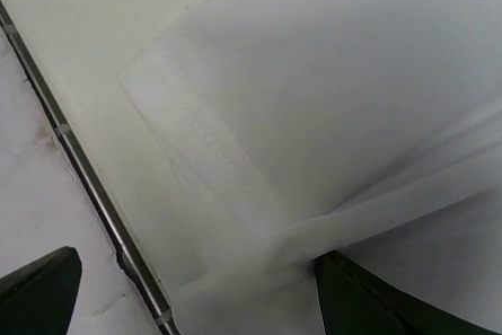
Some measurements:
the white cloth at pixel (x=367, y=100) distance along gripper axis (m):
0.026
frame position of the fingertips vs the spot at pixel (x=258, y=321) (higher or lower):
higher
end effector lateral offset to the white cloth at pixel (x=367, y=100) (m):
right: 0.051
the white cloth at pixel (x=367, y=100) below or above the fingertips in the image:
above
